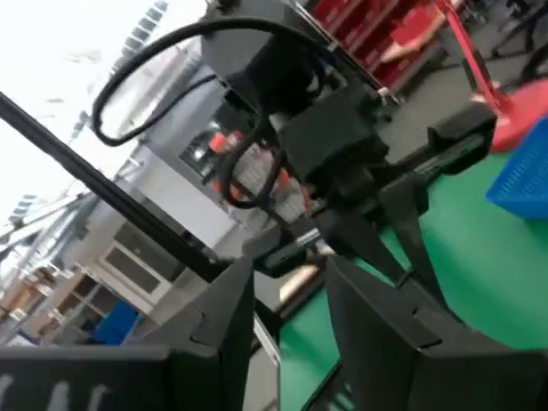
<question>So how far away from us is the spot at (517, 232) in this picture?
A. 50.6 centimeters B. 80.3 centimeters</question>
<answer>A. 50.6 centimeters</answer>
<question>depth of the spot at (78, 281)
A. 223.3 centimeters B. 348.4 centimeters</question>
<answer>B. 348.4 centimeters</answer>
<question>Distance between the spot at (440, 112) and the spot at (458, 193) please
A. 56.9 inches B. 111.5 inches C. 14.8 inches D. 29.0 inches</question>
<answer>B. 111.5 inches</answer>
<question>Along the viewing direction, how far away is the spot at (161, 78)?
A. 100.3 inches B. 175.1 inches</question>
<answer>B. 175.1 inches</answer>
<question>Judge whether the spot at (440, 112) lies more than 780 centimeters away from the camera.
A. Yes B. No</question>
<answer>B. No</answer>
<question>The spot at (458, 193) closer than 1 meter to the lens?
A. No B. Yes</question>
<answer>B. Yes</answer>
